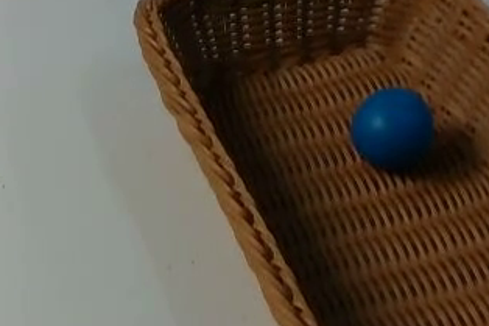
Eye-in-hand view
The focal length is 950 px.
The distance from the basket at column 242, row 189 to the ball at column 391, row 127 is 4 in.
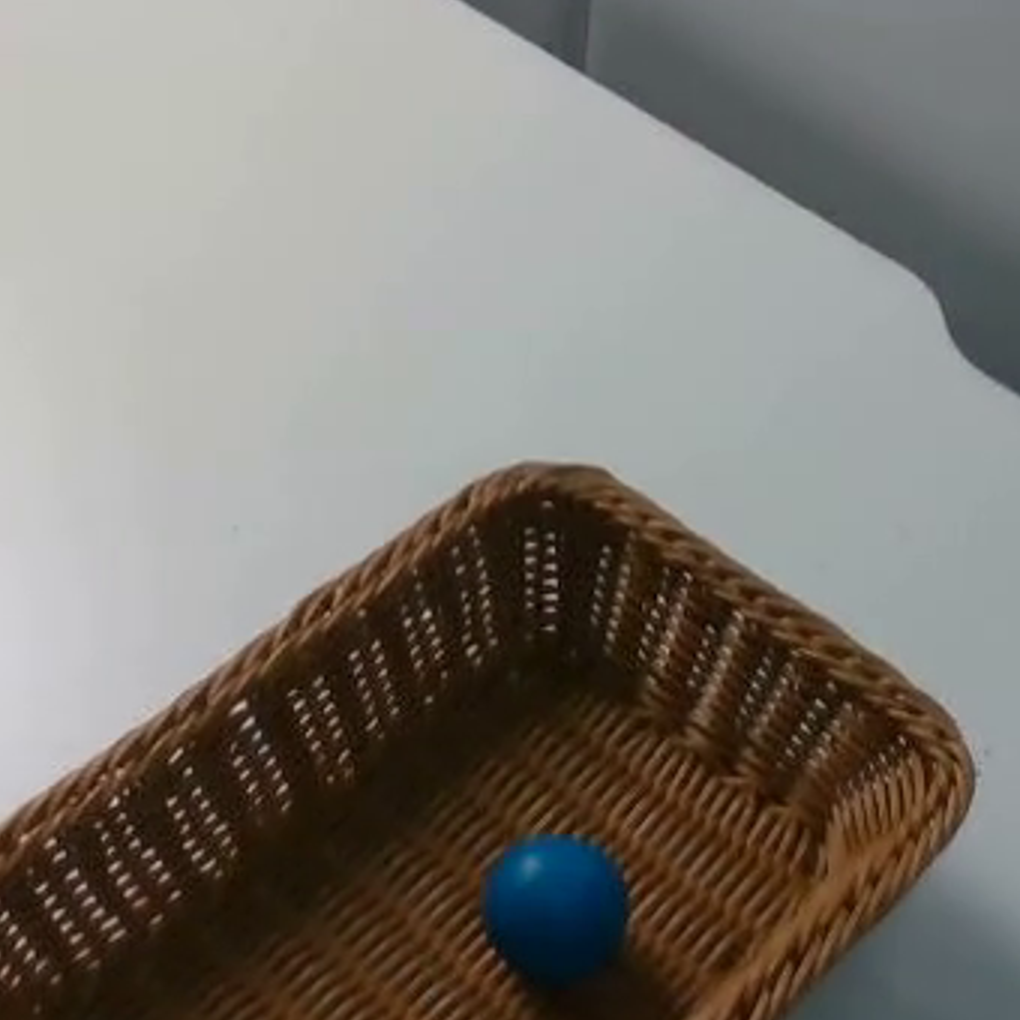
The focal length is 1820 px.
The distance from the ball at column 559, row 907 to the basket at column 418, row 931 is 2 in.
